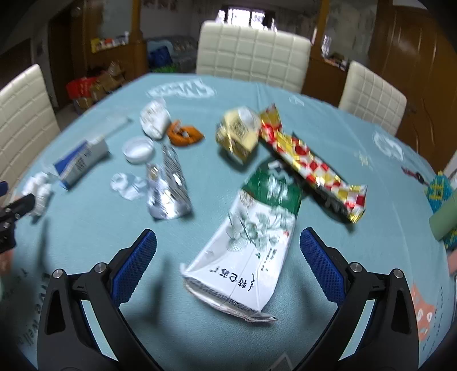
Prompt: If this picture were projected onto a screen, which side would the red-and-gold wrapper near (311, 168) be on for the audience in front: right or left?
[1] left [2] right
Response: [2]

Prompt: Suppose each object is pasted where the other one was. Is the silver foil wrapper near (168, 185) now to the right or left of the gold packet near (238, 135)?
[1] left [2] right
Response: [2]

Prompt: Working rightmost-first in the camera view, which should be grasped before the other, the red-and-gold wrapper near (311, 168) or the gold packet near (238, 135)?
[1] the red-and-gold wrapper [2] the gold packet
Response: [1]

